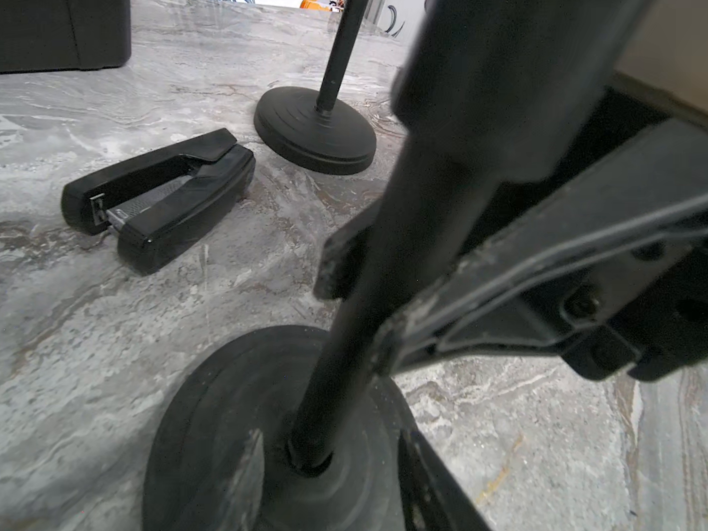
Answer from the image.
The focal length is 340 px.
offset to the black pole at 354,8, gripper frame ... Right by 0.017 m, up by 0.132 m, forward by 0.243 m
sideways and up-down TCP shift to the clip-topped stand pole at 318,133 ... Left by 0.013 m, up by 0.049 m
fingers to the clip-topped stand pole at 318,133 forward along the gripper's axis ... 0.238 m
